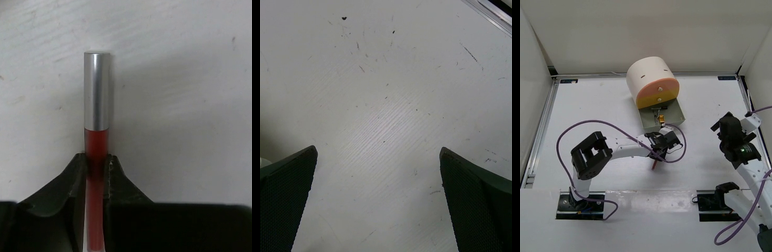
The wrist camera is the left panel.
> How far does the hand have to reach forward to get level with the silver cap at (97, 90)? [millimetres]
20 mm.
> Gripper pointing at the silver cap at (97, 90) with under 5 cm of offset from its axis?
Yes.
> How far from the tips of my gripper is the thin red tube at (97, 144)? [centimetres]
1.3 cm.
